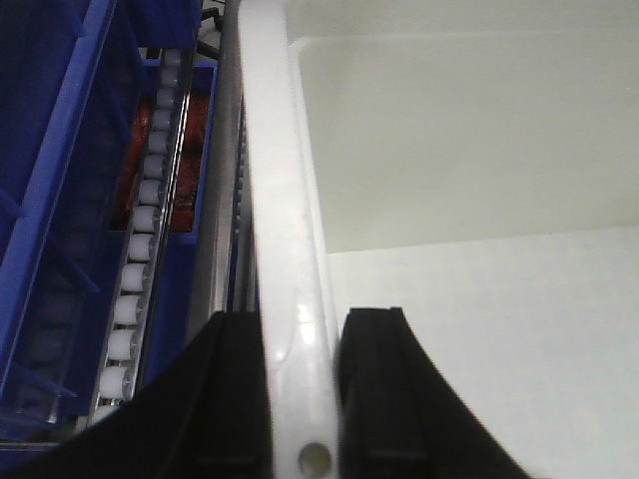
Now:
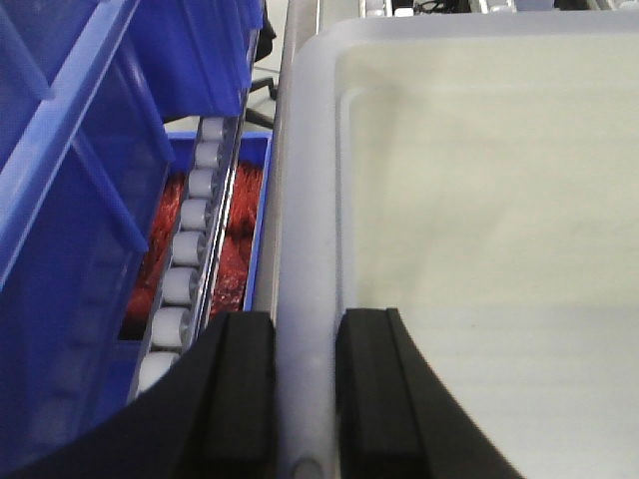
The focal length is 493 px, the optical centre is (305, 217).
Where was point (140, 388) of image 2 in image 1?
[132, 229]
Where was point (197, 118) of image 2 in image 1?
[159, 48]
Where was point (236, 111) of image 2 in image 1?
[190, 44]
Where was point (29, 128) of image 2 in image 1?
[71, 52]
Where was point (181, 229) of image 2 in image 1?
[152, 130]
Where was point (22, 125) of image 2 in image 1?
[66, 50]
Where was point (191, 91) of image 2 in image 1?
[156, 27]
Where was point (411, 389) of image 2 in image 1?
on the gripper
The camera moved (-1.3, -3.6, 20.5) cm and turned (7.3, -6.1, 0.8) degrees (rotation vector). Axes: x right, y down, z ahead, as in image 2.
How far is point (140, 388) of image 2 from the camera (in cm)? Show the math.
Match in image 1: (132, 229)
Lens distortion: small
Corrected for the turn = (132, 229) rotated by (-7.3, 6.1, -0.8) degrees = (188, 293)
Disparity in y = 293 - 388 = -95 px
Pixels from centre = 293 - 217 = 76 px
Depth = (focal length · move down - pixels from centre · move ahead) / disparity = (493 · (-3.6) - 76 · 20.5) / (-95) = (-1774.8 - 1558) / (-95) = -3332.8 / (-95) = 35.1 cm
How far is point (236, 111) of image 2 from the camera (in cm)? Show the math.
Match in image 1: (190, 44)
Lens distortion: small
Corrected for the turn = (190, 44) rotated by (-7.3, 6.1, -0.8) degrees = (245, 116)
Disparity in x = 245 - 236 = 9 px, too small to triangulate
Depth ≈ 51.0 cm
